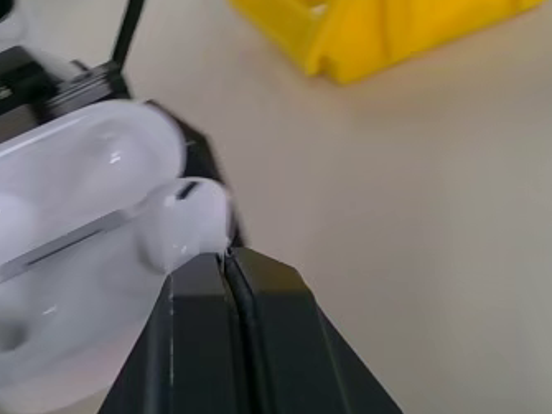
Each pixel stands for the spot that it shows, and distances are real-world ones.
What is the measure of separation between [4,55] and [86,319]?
0.096m

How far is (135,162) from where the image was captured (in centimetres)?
13.1

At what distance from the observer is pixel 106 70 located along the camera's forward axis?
183 millimetres

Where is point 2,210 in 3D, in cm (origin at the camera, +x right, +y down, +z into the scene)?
(-5.4, 0.1, 12.2)

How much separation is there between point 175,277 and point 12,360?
0.186 ft

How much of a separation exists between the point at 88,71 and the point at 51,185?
2.64 inches

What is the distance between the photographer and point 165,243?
0.396 ft

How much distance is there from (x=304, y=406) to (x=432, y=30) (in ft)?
1.213

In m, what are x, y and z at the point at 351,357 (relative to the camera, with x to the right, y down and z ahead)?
(0.008, 0.016, 0.072)

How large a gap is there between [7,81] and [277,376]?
140 millimetres

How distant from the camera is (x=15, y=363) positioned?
117 mm

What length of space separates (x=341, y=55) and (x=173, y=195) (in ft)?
0.899

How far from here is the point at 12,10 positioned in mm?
174

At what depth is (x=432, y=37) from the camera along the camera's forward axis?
403 mm

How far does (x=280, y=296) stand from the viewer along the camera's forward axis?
0.250ft

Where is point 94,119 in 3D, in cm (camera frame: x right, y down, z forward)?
(-3.7, -1.8, 12.8)

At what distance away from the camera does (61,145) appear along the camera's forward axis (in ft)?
0.414

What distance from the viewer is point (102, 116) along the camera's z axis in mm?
129
